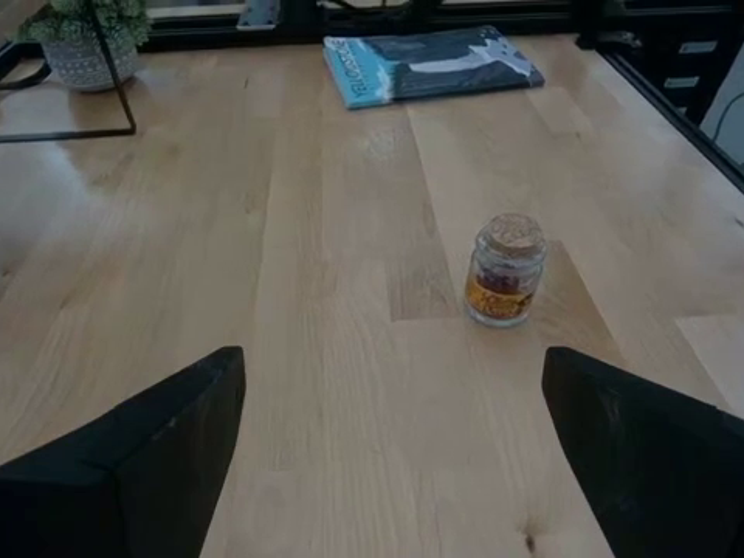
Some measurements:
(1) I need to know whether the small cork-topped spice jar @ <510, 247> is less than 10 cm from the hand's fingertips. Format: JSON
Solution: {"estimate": false}
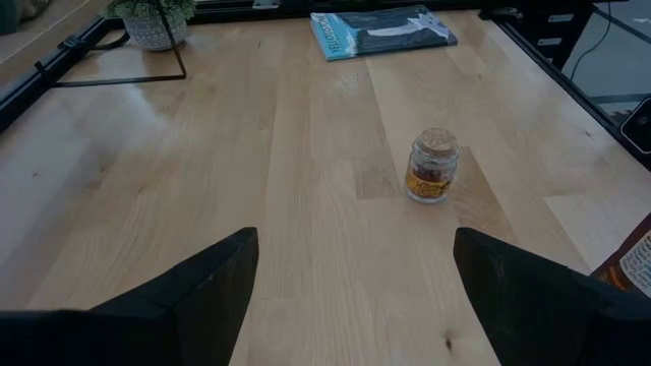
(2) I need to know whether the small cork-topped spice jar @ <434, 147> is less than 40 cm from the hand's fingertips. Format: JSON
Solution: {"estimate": true}
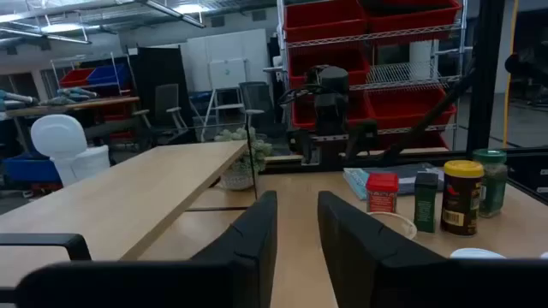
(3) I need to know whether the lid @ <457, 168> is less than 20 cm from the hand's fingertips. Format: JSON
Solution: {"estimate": false}
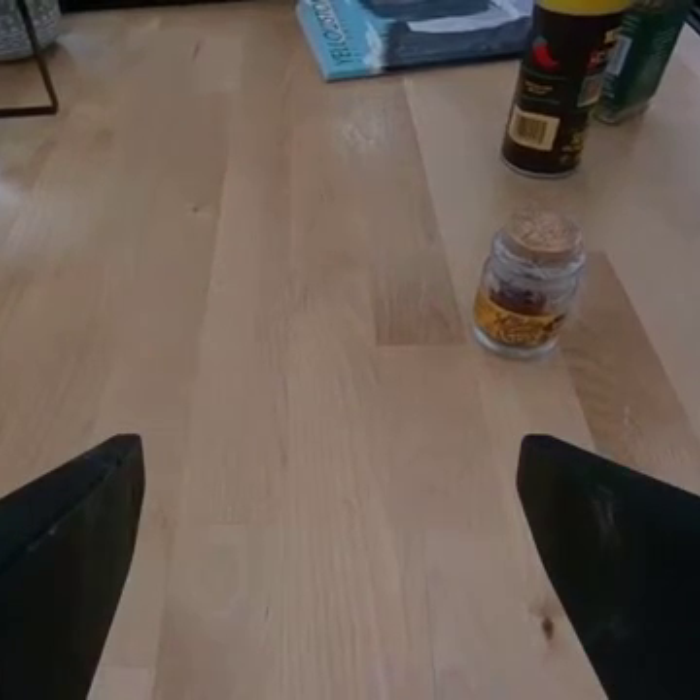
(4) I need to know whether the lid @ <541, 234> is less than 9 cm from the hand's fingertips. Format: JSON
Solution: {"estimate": false}
